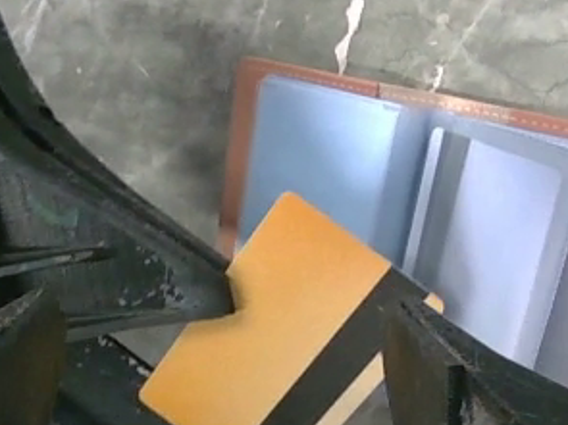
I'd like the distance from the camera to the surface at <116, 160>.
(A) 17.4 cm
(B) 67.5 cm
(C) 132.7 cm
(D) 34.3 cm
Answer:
(D) 34.3 cm
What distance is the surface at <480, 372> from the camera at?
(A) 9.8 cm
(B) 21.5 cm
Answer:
(A) 9.8 cm
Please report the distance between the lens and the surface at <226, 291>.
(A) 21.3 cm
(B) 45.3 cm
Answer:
(A) 21.3 cm
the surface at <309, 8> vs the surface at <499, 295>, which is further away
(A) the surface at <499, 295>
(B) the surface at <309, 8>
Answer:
(B) the surface at <309, 8>
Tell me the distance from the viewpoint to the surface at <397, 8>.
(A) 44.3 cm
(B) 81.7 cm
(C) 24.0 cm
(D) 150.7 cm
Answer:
(C) 24.0 cm
